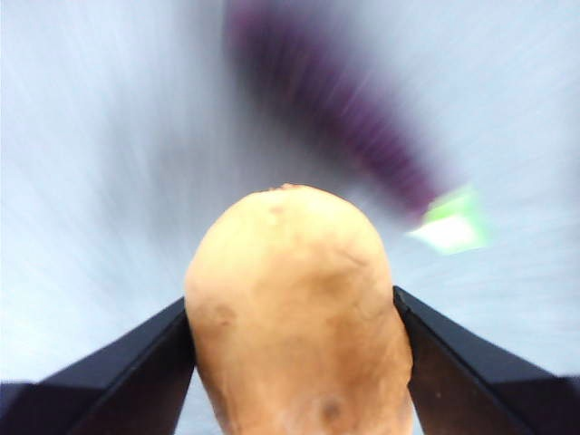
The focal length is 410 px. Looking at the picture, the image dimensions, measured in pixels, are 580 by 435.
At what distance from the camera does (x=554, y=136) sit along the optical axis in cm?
26.7

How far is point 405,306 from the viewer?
115 mm

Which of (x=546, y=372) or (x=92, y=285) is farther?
(x=92, y=285)

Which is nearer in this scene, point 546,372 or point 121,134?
point 546,372

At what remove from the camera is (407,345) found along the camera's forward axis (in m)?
0.111

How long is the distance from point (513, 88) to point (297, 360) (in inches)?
9.83

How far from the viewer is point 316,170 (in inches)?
9.75

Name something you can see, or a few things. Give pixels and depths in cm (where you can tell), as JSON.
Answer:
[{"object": "eggplant", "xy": [343, 128]}, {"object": "potato", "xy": [295, 308], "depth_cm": 9.2}]

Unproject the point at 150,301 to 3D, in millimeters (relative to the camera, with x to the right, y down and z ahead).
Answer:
(-82, 47, 232)

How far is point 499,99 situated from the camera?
0.263 m

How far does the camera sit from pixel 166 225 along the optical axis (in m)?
0.236

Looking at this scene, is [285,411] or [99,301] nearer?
[285,411]

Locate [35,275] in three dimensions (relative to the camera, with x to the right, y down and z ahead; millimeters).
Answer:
(-142, 31, 225)

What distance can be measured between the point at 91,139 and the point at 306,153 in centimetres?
12.3

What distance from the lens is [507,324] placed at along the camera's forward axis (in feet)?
0.840

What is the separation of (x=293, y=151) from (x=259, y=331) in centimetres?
16.8

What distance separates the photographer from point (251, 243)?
0.097 m

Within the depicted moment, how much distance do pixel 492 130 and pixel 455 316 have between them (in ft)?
0.393
